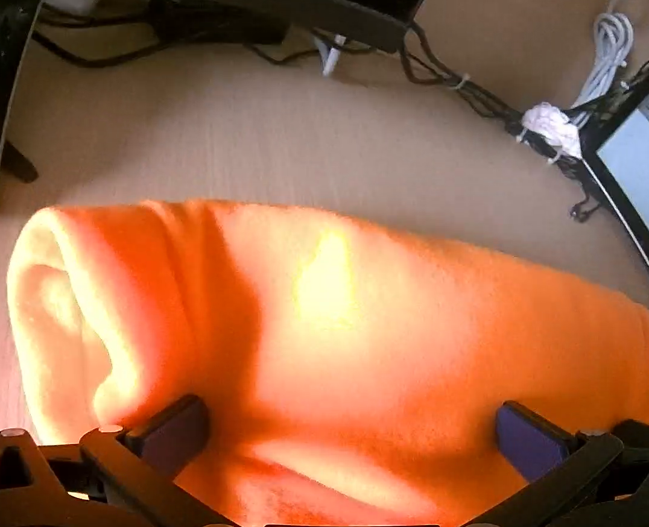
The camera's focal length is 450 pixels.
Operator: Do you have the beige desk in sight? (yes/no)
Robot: Yes.
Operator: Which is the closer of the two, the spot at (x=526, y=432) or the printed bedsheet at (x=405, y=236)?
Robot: No printed bedsheet in view, so I can't say.
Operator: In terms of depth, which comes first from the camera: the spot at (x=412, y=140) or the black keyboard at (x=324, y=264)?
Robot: I don't see a black keyboard.
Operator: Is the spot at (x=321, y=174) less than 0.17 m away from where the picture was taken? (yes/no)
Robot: No.
